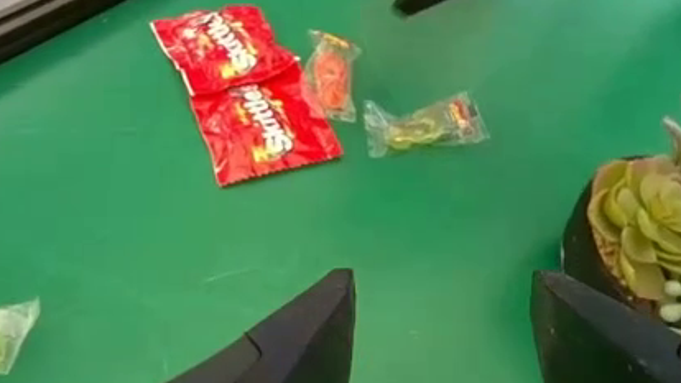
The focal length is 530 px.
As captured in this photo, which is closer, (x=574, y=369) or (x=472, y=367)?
(x=574, y=369)

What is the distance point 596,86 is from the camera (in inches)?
15.41

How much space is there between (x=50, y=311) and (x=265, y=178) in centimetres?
12.4

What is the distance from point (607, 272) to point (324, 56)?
216 millimetres

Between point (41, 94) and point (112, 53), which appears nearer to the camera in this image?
point (41, 94)

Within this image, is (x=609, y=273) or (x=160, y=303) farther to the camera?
(x=160, y=303)

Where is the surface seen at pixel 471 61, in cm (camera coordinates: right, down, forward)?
(9.7, -9.6, 38.9)

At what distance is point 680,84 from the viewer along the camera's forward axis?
405mm

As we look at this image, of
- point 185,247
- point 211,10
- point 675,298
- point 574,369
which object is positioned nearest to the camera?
point 574,369

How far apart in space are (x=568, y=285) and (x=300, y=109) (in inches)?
10.39

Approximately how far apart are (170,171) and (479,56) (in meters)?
0.235

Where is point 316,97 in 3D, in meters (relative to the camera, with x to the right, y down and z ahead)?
(-0.015, -0.060, 0.343)

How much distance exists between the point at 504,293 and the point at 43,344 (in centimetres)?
22.5

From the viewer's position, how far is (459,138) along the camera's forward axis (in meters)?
0.343

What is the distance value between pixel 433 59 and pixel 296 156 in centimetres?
13.8

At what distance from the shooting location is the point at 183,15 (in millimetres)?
379

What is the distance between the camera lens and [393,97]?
0.358 meters

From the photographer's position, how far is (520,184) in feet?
1.076

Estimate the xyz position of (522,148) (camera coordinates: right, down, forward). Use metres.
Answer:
(0.121, -0.028, 0.346)

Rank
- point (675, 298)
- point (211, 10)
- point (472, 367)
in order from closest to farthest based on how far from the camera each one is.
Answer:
1. point (675, 298)
2. point (472, 367)
3. point (211, 10)

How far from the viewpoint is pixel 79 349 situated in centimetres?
24.5

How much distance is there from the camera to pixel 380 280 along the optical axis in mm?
280

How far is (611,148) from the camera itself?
1.166 ft
